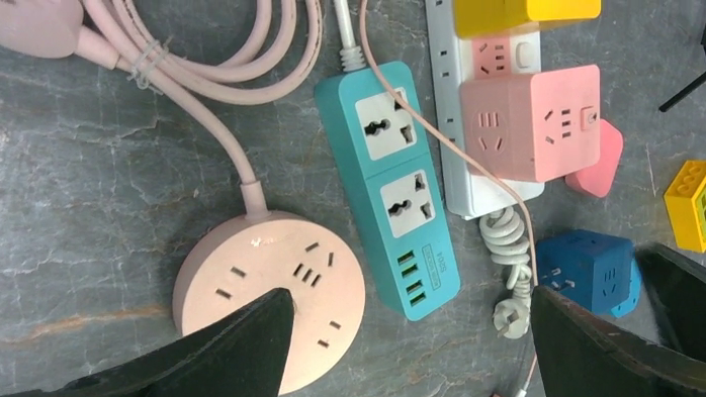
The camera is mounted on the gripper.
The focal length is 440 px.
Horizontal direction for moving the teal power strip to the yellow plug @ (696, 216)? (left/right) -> right
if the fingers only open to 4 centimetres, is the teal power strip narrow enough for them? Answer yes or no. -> no
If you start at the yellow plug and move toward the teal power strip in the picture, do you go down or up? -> up
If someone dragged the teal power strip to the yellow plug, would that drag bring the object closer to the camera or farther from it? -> farther
